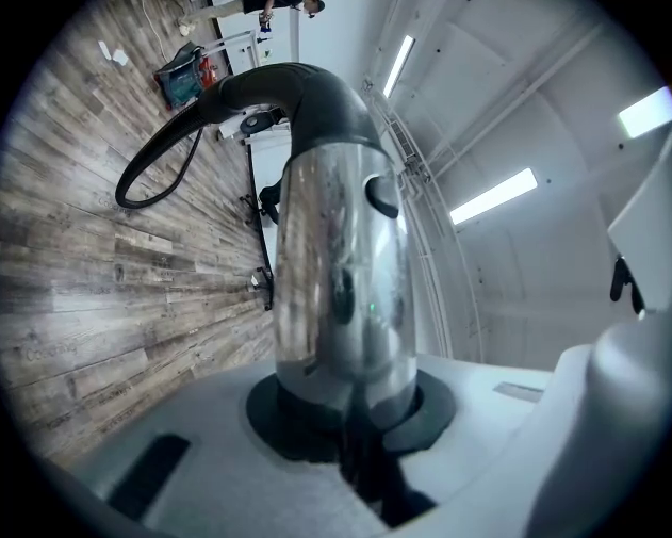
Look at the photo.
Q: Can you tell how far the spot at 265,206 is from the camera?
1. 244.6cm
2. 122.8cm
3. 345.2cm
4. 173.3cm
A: 1
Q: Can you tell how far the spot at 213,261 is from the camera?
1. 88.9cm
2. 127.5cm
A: 2
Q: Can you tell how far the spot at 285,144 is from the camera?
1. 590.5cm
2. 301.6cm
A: 2
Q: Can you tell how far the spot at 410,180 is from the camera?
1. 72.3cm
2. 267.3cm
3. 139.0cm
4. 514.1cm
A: 2
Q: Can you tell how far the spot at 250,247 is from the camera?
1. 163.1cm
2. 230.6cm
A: 2
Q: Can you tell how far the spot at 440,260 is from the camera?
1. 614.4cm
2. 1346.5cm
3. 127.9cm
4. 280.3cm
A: 4
